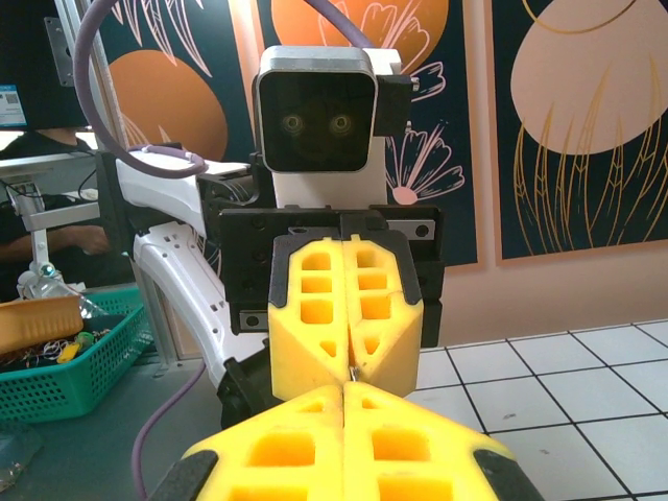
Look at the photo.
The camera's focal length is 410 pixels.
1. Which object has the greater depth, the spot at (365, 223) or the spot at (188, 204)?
spot at (188, 204)
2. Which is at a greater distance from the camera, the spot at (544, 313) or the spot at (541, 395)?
spot at (544, 313)
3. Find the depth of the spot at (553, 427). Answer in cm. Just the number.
47.2
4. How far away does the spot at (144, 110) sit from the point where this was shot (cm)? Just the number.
67.0
